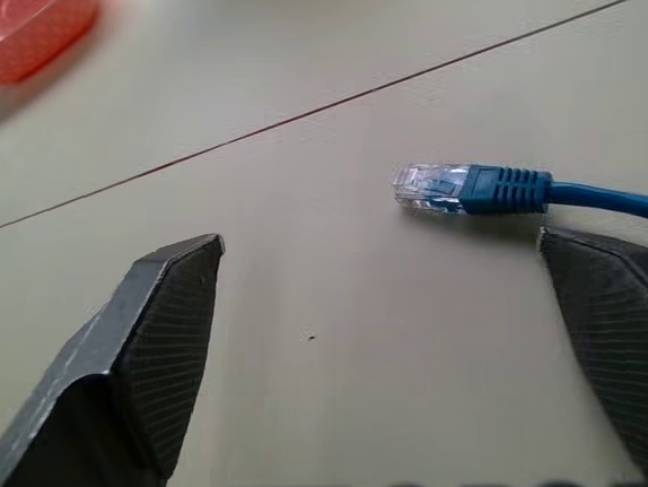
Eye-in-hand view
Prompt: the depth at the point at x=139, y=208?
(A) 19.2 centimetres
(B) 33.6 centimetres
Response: A

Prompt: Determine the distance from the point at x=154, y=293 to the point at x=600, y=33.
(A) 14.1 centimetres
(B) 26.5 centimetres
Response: A

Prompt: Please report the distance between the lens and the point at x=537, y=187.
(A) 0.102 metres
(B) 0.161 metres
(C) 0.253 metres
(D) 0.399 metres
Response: A

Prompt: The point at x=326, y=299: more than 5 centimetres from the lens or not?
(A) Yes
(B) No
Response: A

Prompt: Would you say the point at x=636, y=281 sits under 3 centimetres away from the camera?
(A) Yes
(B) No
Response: B

